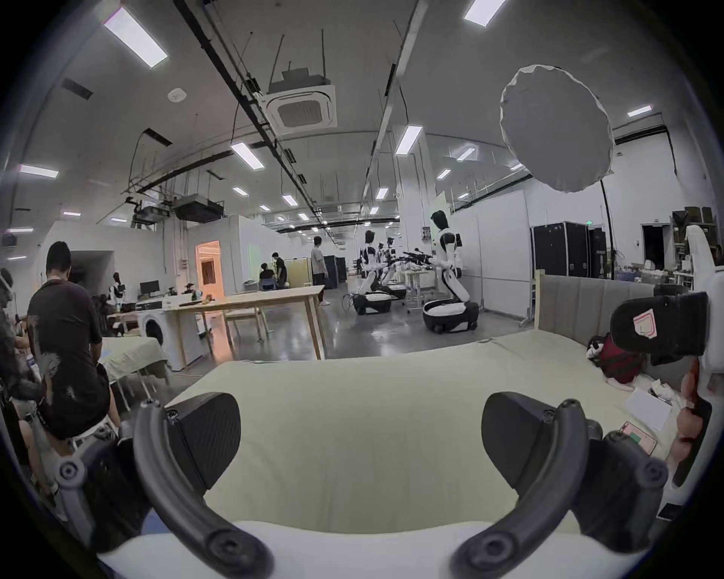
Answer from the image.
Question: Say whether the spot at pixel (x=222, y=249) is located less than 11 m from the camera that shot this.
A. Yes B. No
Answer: A.

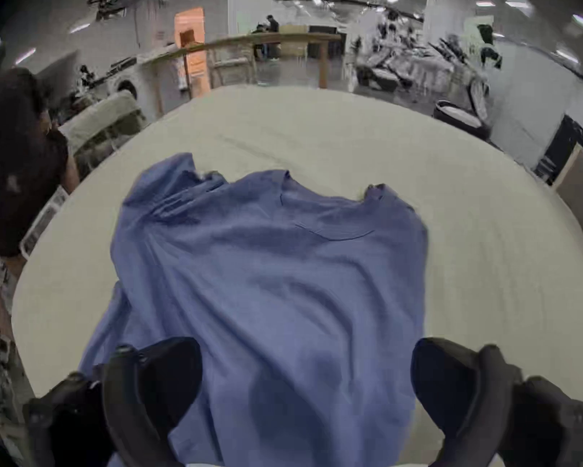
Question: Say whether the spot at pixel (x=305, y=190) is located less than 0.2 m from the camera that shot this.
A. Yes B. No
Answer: B.

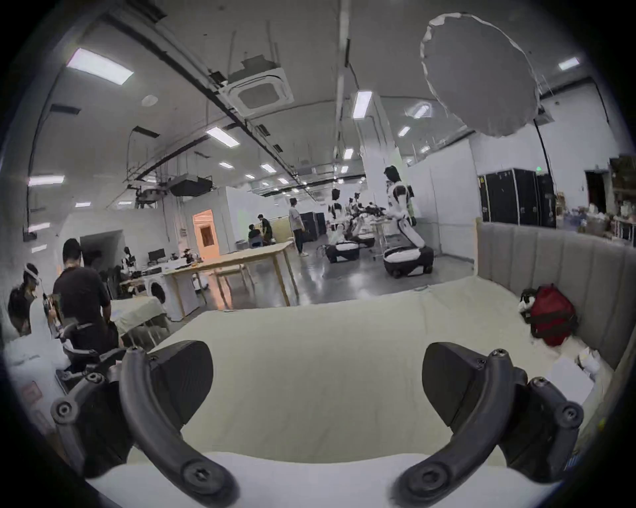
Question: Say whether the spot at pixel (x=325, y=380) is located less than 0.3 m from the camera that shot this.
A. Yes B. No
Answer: B.

